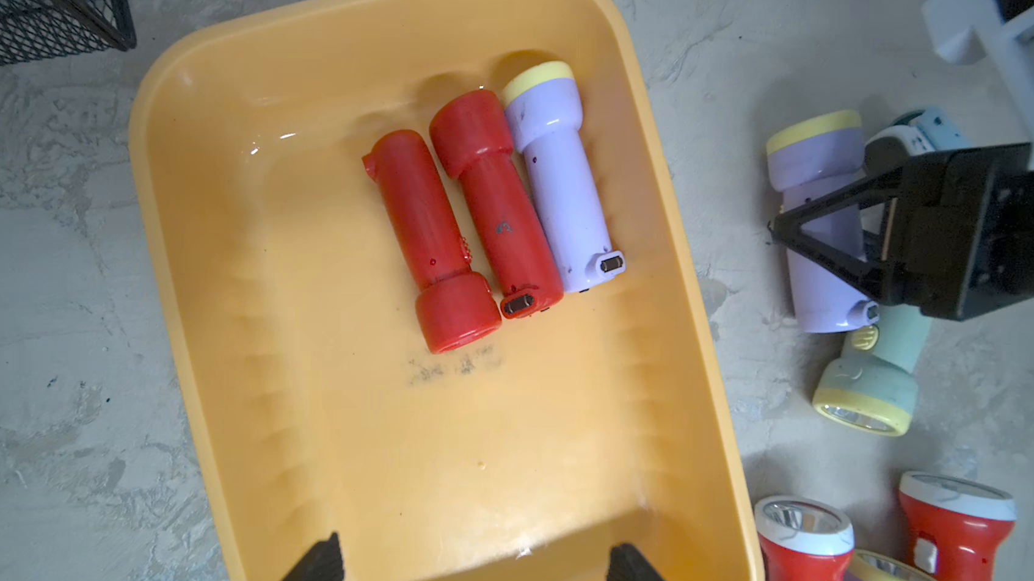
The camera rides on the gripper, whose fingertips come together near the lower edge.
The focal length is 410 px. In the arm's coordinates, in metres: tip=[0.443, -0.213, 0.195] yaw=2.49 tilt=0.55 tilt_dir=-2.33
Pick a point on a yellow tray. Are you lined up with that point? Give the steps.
Yellow tray: pixel (479, 464)
Going straight down, the gripper lands at: (463, 442)
Error right in the picture ≈ 0.010 m
Error up in the picture ≈ -0.014 m
Picture right, in the arm's axes = (cos(yaw), sin(yaw)) = (cos(2.49), sin(2.49)) = (-0.795, 0.606)
Picture up, in the arm's axes = (-sin(yaw), cos(yaw)) = (-0.606, -0.795)
Move = error right × picture right + error up × picture up = 0.010 × (-0.795, 0.606) + (-0.014) × (-0.606, -0.795) = (0.001, 0.017) m
New position = tip + move = (0.443, -0.213) + (0.001, 0.017) = (0.444, -0.196) m
Length of the move = √(0.001² + 0.017²) = 0.017 m
Lined up (within 0.02 m)? 0.017 < 0.02, so yes
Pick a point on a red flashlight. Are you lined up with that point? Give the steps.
Red flashlight: pixel (467, 130)
Going straight down, the gripper lands at: (463, 442)
Error right in the picture ≈ 0.000 m
Error up in the picture ≈ 0.168 m
Picture right, in the arm's axes = (cos(yaw), sin(yaw)) = (cos(2.49), sin(2.49)) = (-0.795, 0.606)
Picture up, in the arm's axes = (-sin(yaw), cos(yaw)) = (-0.606, -0.795)
Move = error right × picture right + error up × picture up = 0.000 × (-0.795, 0.606) + 0.168 × (-0.606, -0.795) = (-0.102, -0.134) m
New position = tip + move = (0.443, -0.213) + (-0.102, -0.134) = (0.341, -0.347) m
Length of the move = √((-0.102)² + (-0.134)²) = 0.168 m
Lined up (within 0.02 m)? 0.168 ≥ 0.02, so no
